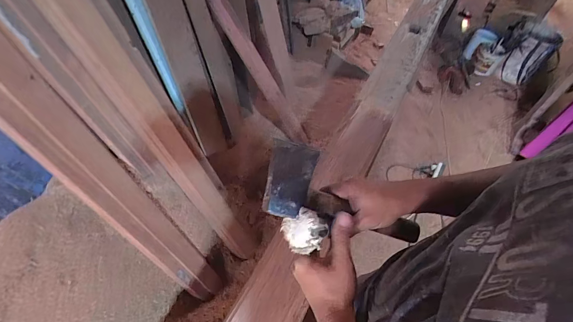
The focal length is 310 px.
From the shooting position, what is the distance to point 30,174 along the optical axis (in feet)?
2.432

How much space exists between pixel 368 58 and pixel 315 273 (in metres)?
2.087

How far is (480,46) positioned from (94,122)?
2.064 m

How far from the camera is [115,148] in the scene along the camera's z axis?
90.0cm

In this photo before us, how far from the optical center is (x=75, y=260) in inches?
32.18

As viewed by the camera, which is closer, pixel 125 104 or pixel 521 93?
pixel 125 104

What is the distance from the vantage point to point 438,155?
1817 mm

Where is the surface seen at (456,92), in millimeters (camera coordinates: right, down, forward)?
(1046, -420, 1903)

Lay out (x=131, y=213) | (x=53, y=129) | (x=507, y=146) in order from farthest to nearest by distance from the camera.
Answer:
(x=507, y=146), (x=131, y=213), (x=53, y=129)

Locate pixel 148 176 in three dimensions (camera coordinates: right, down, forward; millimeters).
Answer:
(-451, 52, 1013)

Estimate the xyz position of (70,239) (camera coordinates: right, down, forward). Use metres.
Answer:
(-0.569, 0.208, 0.817)

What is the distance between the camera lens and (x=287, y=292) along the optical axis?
22.25 inches

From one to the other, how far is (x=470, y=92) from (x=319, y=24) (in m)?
1.017

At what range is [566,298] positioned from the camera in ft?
0.538

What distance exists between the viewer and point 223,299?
3.490 ft

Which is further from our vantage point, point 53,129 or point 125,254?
point 125,254

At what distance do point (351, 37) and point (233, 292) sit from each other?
5.276 feet

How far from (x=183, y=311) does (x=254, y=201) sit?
49.3 centimetres

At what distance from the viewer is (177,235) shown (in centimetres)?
90.3

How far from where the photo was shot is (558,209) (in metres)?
0.215

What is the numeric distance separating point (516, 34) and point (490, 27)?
0.143 m

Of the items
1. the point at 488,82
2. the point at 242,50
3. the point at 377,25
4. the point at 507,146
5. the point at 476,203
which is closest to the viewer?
the point at 476,203

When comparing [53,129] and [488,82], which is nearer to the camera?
[53,129]
